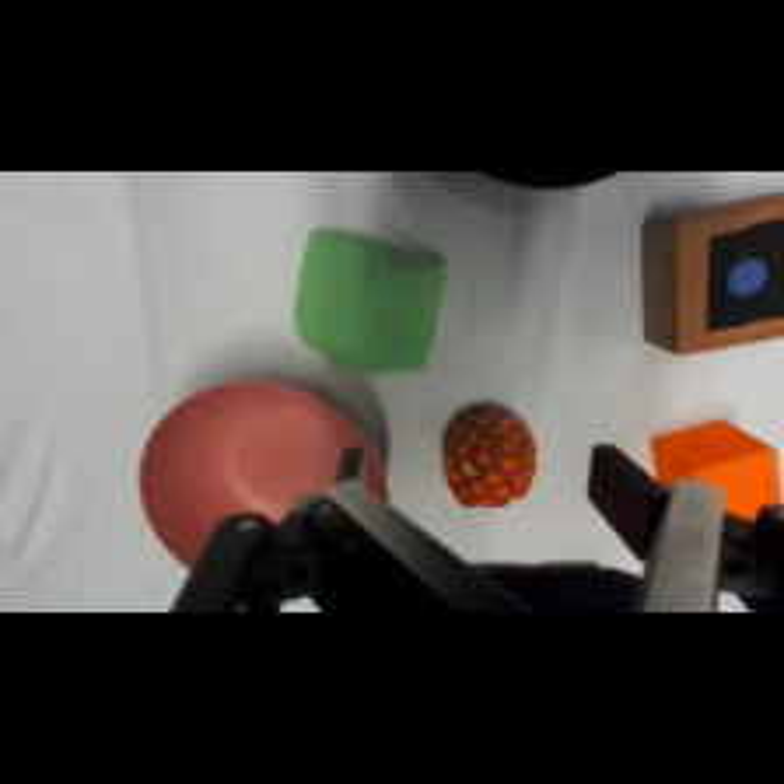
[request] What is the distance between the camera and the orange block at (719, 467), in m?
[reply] 0.297
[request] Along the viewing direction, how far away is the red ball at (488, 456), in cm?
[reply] 29.9
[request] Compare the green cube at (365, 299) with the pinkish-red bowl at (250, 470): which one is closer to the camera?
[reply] green cube
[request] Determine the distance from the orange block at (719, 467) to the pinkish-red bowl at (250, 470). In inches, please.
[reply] 14.0
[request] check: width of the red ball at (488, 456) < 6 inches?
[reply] yes
